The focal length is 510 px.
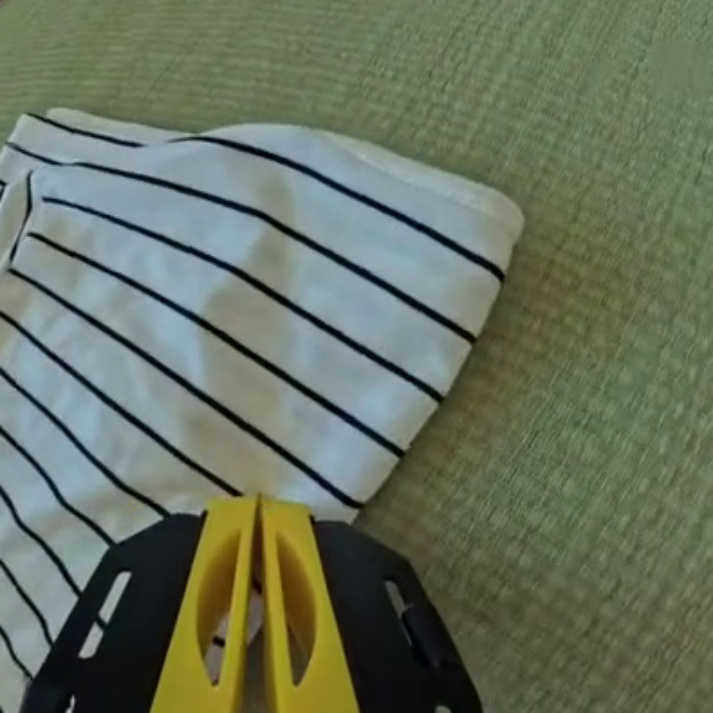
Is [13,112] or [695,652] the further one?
[13,112]

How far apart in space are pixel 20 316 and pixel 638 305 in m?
0.283

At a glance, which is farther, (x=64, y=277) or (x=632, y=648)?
(x=64, y=277)

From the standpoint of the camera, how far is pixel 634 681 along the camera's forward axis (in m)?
0.150

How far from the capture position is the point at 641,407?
18.1cm

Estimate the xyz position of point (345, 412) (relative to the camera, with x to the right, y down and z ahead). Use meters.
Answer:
(-0.004, 0.020, 0.187)

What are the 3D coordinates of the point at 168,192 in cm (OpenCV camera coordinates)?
(-8.2, -7.9, 22.5)

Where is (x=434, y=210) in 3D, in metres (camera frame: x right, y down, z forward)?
(0.030, -0.055, 0.194)

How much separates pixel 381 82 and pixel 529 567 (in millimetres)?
221

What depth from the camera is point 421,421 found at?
185mm

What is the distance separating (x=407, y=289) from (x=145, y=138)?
172 millimetres

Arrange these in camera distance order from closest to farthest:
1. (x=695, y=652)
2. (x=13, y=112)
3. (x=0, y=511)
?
(x=695, y=652) < (x=0, y=511) < (x=13, y=112)

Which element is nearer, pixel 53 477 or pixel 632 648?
pixel 632 648

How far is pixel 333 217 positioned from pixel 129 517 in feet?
0.480

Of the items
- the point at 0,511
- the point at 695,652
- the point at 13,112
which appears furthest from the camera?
the point at 13,112

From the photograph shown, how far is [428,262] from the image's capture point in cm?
19.3

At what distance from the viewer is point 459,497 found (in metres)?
0.185

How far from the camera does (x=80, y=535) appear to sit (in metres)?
0.188

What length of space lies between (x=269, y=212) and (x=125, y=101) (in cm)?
15.6

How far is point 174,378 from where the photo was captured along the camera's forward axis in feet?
0.663

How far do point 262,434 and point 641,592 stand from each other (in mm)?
154

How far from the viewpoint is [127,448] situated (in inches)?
7.73

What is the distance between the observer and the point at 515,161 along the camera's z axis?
0.700ft
